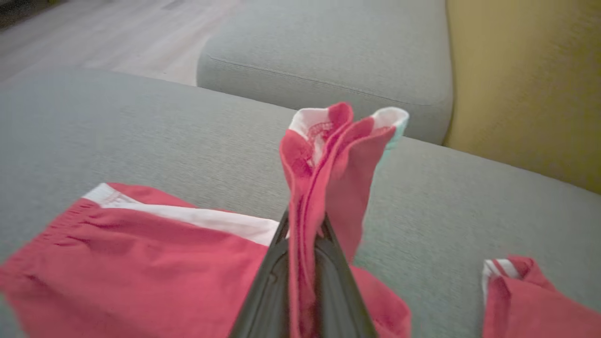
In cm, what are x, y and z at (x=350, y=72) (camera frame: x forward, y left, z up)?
(49.0, -10.7, 20.2)

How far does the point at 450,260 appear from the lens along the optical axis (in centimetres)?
22.3

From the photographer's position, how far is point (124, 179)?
0.26 metres

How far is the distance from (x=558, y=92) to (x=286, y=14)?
0.60 m

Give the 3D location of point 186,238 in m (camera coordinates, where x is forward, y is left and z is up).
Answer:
(0.196, 0.096, -0.058)

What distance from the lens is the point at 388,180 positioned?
0.28m

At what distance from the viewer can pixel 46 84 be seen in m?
0.39

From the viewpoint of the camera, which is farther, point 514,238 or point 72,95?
point 72,95

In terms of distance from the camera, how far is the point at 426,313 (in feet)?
0.63

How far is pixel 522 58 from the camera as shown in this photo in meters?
0.30

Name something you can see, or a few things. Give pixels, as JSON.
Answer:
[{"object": "garment", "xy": [141, 254]}]

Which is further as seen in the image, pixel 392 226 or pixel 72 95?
pixel 72 95

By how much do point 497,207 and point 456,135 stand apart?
0.633 feet

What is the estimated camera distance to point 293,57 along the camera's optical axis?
50.8cm

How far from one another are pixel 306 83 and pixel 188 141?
10.87 inches

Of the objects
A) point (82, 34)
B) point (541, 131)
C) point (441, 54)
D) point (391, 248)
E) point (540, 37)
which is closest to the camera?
point (391, 248)

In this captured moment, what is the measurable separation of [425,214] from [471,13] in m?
0.46

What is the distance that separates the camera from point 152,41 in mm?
1294
